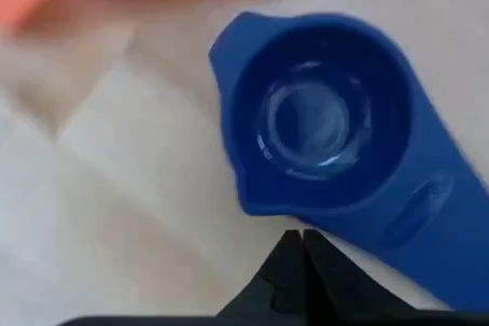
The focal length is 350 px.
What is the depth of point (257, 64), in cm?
10.2
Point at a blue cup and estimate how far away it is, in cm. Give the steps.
Location: (347, 159)
Endpoints: (248, 13), (422, 285)
Span in pixels = sqrt((422 - 248)**2 + (285 - 13)**2) = 323 px
Physical span ~ 10.6 cm
Distance from the camera = focal length * physical span / span in pixels = 350 * 10.6 / 323 = 11.5 cm
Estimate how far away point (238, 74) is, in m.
0.10
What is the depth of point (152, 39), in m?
0.11
